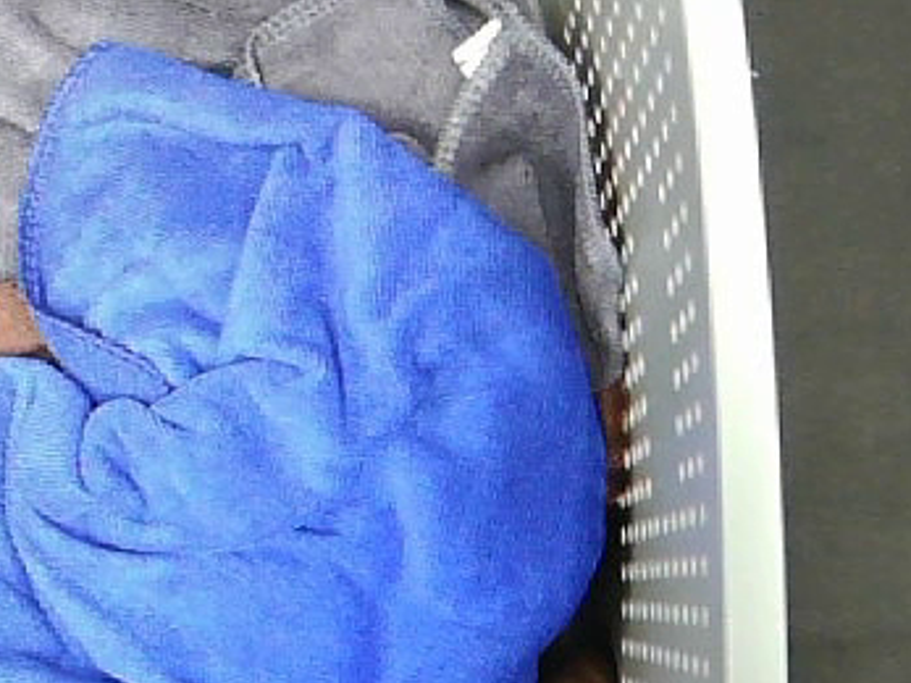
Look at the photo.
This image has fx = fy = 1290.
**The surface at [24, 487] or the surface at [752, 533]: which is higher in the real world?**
The surface at [752, 533].

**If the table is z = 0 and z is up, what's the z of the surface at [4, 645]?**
0.061 m.

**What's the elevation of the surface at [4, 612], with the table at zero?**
0.061 m.

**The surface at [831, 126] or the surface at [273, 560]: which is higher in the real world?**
The surface at [273, 560].

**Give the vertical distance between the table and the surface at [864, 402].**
0.000 m.

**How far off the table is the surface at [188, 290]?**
0.074 m.

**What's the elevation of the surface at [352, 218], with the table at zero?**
0.080 m.

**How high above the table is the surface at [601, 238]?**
0.075 m.

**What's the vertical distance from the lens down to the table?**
0.400 m.

